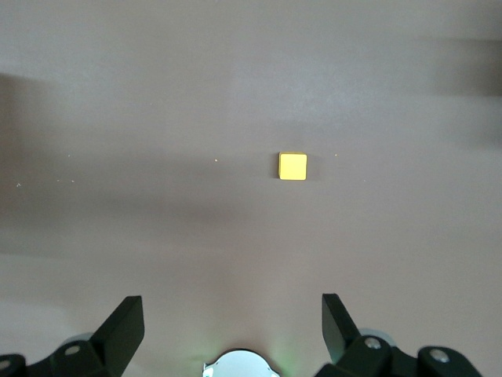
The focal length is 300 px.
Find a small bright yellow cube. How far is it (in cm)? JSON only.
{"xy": [292, 161], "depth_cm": 58.2}
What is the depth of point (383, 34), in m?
0.570
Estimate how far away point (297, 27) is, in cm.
57.3
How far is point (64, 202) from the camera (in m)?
0.663
